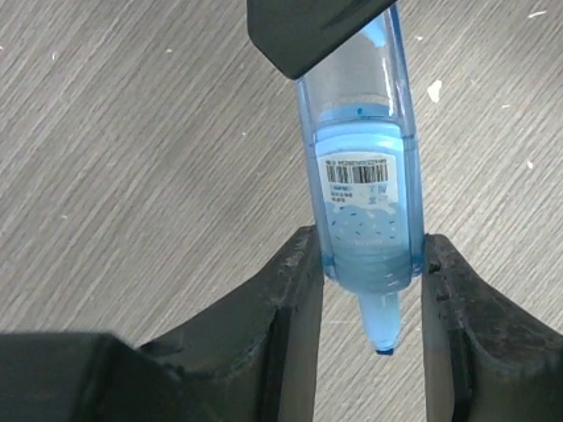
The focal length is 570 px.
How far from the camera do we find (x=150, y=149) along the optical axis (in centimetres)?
29.1

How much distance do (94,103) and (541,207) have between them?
229 mm

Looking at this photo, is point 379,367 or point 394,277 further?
point 379,367

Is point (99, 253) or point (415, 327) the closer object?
point (415, 327)

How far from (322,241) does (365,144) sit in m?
0.029

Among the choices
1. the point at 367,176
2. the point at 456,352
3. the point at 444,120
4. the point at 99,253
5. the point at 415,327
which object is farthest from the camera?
the point at 99,253

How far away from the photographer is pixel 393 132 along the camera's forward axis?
11.4cm

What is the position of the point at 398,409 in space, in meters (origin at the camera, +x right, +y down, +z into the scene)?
(0.064, 0.106, 0.306)

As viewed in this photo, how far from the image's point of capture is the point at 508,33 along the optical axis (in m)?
0.266

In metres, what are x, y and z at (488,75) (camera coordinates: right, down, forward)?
(0.104, -0.068, 0.271)

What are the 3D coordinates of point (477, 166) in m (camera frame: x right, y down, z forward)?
(0.100, -0.022, 0.279)

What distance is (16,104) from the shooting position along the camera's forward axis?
292 millimetres

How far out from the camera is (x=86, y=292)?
1.004ft

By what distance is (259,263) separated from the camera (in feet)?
0.974

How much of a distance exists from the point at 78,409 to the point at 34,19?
288 millimetres

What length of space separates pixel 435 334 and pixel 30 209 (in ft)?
0.865

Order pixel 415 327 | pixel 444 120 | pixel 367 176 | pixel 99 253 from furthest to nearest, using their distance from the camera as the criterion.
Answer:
pixel 99 253 > pixel 444 120 > pixel 367 176 > pixel 415 327

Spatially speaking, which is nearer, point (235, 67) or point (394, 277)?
point (394, 277)

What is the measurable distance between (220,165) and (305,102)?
17.4 centimetres

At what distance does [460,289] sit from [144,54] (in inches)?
8.91

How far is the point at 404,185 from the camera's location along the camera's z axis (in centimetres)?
11.7

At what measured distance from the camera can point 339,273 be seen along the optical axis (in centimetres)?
12.9

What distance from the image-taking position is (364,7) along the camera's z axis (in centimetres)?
9.2
